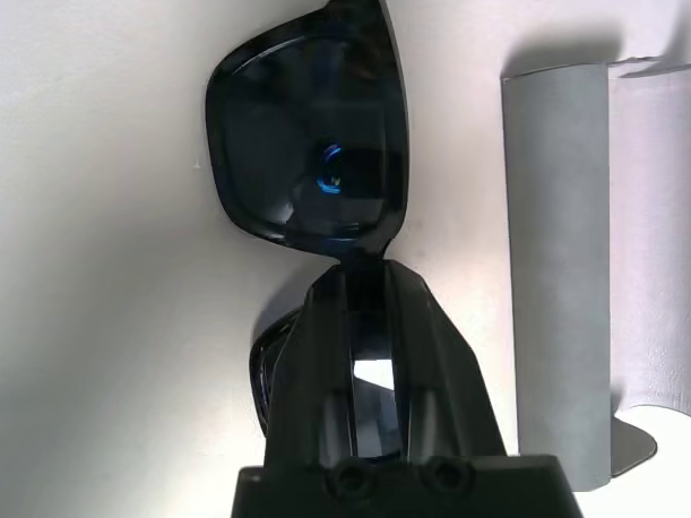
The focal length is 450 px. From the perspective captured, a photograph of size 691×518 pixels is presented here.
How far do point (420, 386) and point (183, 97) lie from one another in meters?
0.108

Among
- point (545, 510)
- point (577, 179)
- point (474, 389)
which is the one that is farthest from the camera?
point (577, 179)

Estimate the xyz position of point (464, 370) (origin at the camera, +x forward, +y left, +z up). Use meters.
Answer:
(0.091, -0.024, -0.023)

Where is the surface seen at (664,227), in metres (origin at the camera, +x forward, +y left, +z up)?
(0.191, -0.136, 0.013)

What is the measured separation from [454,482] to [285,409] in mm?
34

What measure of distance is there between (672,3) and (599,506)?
0.767 feet

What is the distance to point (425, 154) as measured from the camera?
0.162m

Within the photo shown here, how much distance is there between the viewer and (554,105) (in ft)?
0.500

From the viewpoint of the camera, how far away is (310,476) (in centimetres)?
6.2

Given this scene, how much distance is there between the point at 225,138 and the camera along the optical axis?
4.96 inches

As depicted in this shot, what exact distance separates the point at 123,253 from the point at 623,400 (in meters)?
0.225

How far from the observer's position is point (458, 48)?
160 millimetres

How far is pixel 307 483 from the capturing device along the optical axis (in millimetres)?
61

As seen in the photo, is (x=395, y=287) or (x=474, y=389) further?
(x=395, y=287)

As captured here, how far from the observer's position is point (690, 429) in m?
0.235

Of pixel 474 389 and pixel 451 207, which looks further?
pixel 451 207

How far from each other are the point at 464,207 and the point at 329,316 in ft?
0.281

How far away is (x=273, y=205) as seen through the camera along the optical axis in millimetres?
126

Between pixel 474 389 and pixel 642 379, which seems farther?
pixel 642 379

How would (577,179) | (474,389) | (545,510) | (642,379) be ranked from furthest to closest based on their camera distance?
(642,379)
(577,179)
(474,389)
(545,510)

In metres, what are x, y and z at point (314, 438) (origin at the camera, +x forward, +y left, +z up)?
(0.078, 0.005, -0.031)

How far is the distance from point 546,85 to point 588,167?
0.032m

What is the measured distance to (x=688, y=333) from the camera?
0.208 metres
